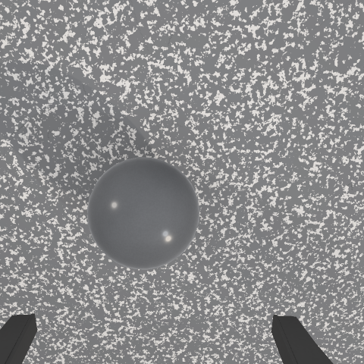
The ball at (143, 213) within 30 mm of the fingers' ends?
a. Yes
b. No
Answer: b.
